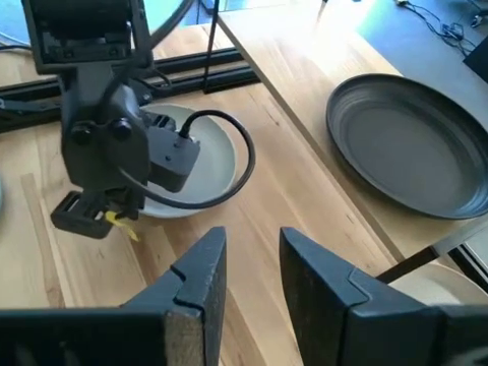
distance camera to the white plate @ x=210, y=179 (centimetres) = 49
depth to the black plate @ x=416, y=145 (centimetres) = 37
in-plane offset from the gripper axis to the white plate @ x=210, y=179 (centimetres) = 4 to the left and 11 down
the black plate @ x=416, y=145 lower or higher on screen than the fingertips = higher
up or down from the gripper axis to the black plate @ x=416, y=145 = down
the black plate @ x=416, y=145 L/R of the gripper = right
